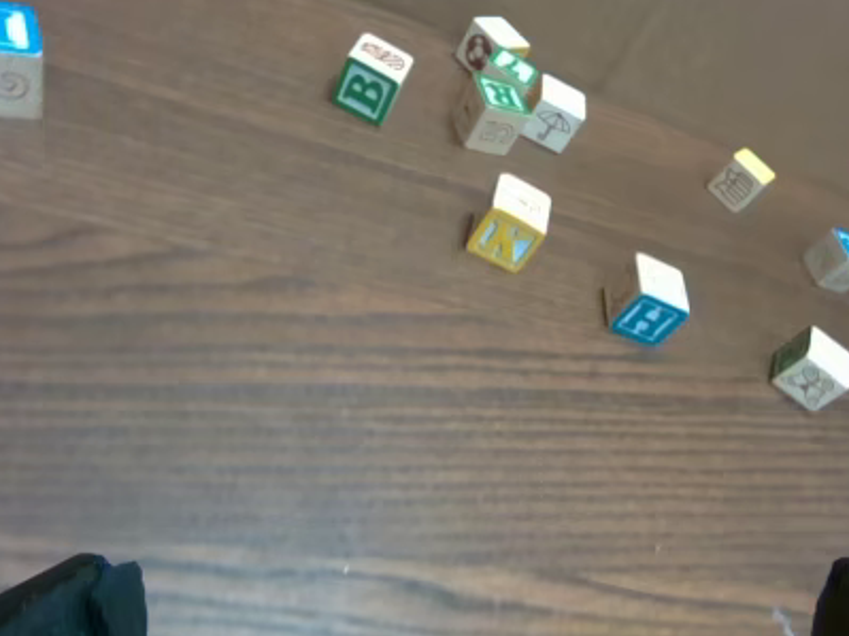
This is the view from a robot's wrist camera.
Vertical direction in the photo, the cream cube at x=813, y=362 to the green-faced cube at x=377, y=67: up.
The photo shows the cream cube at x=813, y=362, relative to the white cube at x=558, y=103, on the right.
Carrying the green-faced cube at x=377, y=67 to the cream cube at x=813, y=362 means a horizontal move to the right in the frame.
